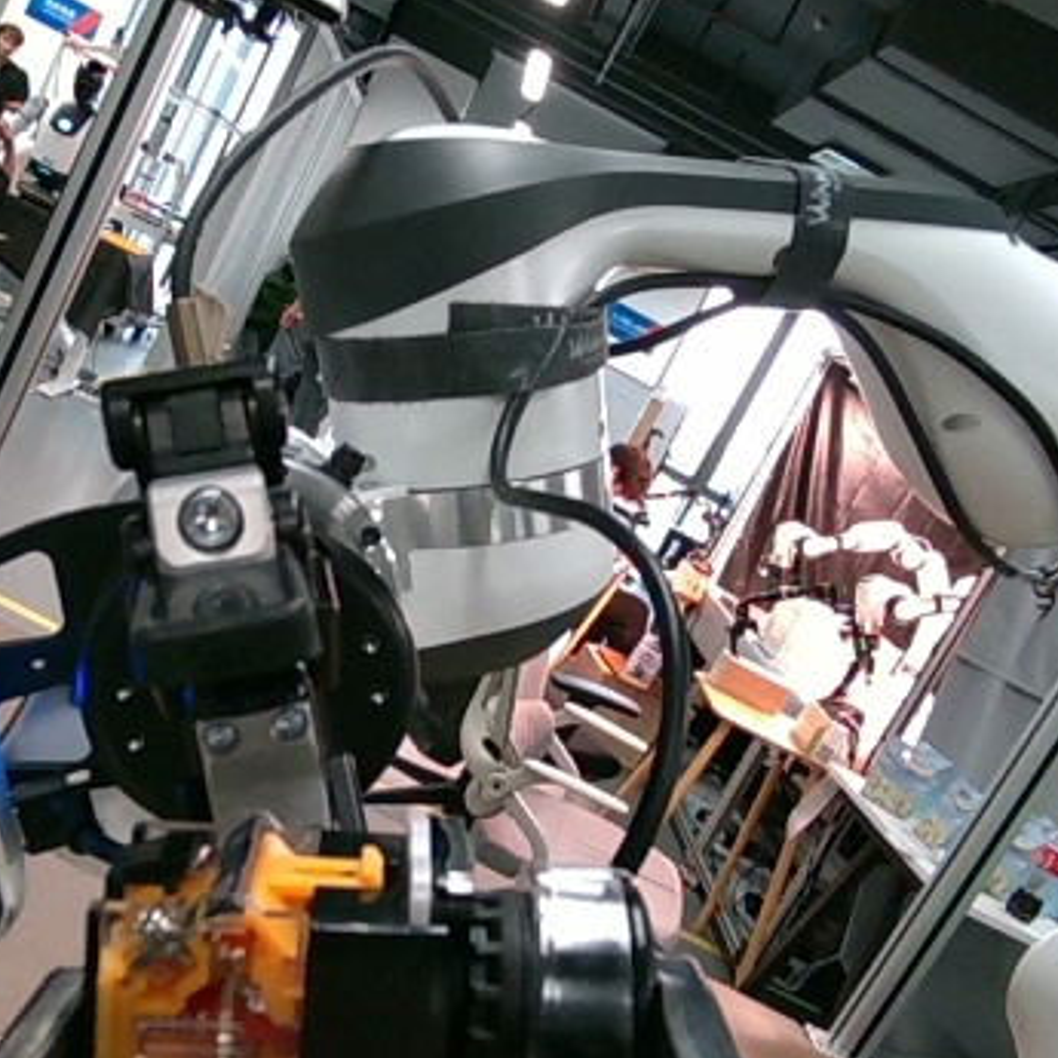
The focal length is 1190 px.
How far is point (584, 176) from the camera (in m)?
0.37
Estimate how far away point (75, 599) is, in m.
0.27
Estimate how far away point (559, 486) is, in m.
0.39
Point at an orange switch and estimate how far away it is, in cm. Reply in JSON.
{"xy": [200, 1044], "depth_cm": 13.7}
